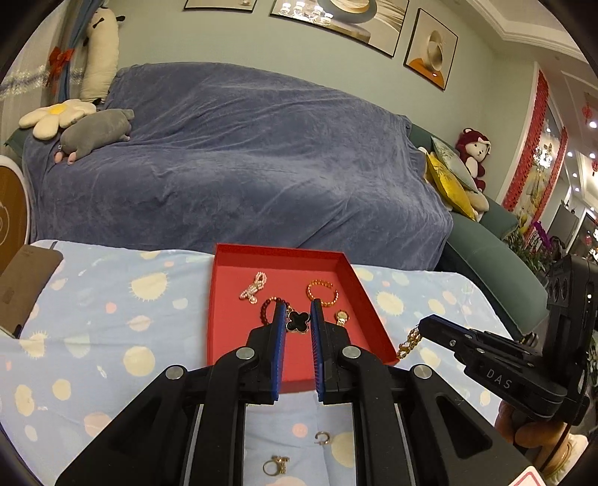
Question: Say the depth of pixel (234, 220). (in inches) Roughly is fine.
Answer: Around 32 in.

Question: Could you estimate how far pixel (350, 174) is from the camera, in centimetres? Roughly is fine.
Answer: Estimated at 109 cm.

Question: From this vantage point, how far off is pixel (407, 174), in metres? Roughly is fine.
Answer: 1.28 m or so.

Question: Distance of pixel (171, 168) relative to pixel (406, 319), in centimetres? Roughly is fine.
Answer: It's about 89 cm.

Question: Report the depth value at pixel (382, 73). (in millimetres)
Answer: It's about 1256 mm away.

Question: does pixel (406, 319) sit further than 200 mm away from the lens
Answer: Yes.

